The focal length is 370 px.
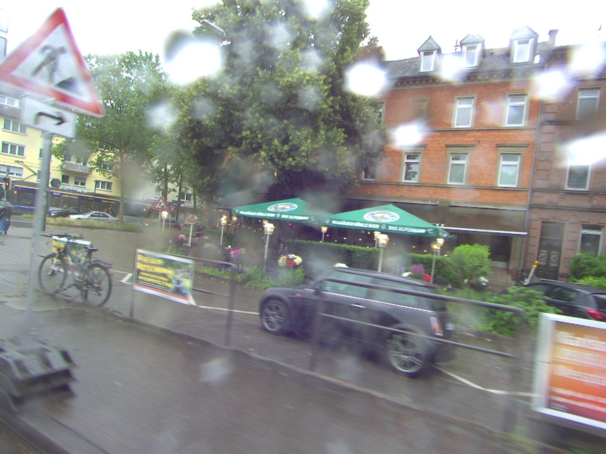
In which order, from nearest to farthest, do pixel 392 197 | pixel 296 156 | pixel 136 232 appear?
pixel 296 156 < pixel 392 197 < pixel 136 232

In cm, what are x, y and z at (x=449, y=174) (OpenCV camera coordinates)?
(918, -319, 2396)

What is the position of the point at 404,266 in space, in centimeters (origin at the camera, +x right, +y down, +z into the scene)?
(477, 182, 1772)

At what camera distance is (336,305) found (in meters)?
6.30

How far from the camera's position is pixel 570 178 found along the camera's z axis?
21.6 m

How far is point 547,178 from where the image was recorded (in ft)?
70.1

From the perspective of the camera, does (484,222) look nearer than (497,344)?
No

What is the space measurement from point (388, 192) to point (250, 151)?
37.1 feet

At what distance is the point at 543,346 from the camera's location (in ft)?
29.8

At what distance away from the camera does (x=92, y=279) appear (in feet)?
19.8

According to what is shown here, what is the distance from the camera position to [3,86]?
263cm

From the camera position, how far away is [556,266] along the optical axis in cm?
2114

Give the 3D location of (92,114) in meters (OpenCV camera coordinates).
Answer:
(-1.80, -0.92, 3.15)

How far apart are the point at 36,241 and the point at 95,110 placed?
5.53m

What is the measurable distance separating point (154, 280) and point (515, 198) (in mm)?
22235

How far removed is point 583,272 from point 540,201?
19.4 feet

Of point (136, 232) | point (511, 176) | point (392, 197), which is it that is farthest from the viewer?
point (136, 232)

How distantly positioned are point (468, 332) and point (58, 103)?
10091 millimetres

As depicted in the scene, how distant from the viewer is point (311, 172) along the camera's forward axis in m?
20.6

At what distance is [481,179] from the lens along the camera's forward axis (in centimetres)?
2297

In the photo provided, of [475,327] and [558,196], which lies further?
[558,196]

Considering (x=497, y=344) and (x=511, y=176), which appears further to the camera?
(x=511, y=176)

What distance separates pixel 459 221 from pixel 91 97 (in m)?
21.6
